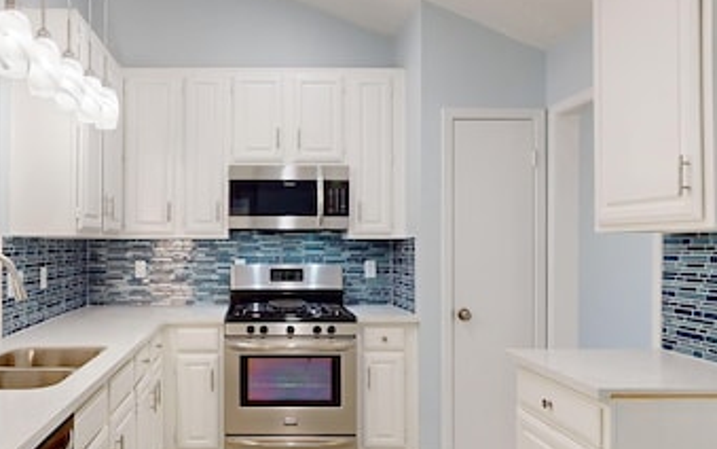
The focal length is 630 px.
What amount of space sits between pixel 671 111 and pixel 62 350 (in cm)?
234

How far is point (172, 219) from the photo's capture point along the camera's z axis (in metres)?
3.93

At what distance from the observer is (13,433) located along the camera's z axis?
131 centimetres

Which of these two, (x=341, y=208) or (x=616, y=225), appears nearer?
(x=616, y=225)

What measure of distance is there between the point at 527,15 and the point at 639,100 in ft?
4.80

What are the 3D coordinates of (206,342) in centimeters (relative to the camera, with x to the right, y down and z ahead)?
(-91, 70, 362)

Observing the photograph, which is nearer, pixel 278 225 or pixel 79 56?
pixel 79 56

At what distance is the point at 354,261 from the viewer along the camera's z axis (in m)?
4.39

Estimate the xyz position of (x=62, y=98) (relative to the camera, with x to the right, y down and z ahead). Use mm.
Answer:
(-986, -419, 1981)

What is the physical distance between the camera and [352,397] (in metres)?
3.70

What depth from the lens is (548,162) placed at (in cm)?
388

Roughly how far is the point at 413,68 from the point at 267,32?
1045 mm

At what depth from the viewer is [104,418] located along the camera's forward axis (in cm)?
208

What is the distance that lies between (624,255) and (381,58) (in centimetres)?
200

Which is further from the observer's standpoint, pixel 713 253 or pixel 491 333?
pixel 491 333

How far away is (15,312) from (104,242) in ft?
4.79

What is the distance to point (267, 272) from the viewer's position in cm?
421

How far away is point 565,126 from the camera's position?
152 inches

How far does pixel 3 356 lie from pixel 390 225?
249 cm

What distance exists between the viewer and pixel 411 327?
3824mm

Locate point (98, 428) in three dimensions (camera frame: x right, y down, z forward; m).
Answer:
(-0.87, 0.68, 1.98)
